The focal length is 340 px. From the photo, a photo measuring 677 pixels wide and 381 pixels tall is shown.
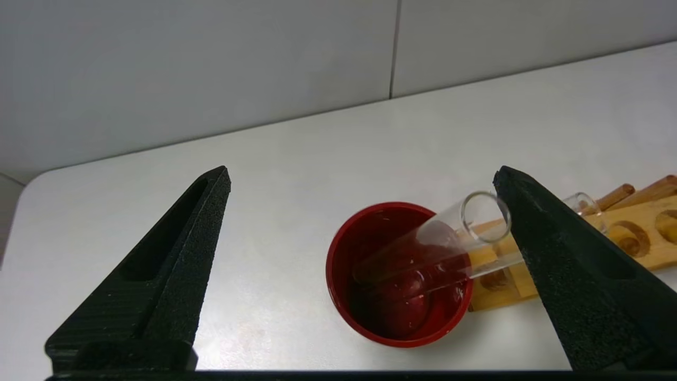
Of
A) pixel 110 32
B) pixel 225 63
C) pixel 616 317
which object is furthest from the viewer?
pixel 225 63

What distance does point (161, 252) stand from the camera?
8.4 centimetres

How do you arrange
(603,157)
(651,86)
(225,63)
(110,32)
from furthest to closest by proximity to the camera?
(651,86) → (603,157) → (225,63) → (110,32)

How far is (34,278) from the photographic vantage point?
0.302 meters

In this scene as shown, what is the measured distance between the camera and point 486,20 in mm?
295

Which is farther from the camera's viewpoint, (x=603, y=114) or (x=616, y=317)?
(x=603, y=114)

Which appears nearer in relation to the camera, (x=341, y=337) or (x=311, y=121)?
(x=341, y=337)

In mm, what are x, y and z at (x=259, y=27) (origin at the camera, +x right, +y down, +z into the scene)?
(-57, -122, 258)

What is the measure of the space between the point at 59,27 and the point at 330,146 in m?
0.223

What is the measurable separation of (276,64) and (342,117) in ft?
0.296

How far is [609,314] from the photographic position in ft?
0.226

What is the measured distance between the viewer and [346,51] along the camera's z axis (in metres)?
0.294

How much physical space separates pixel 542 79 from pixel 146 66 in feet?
1.234

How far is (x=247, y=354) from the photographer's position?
261 millimetres

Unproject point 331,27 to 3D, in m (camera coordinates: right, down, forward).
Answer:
(-0.003, -0.127, 0.270)

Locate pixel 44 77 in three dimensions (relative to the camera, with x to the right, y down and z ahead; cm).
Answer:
(-22.2, -8.4, 25.8)

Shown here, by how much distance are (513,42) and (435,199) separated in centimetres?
17.0

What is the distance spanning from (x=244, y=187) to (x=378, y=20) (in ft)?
0.619

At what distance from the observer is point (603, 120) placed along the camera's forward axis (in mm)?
327

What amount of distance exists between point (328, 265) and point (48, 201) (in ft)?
1.041

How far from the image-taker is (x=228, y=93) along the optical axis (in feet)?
1.017

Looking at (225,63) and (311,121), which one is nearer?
(225,63)

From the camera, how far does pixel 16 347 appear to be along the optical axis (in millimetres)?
277
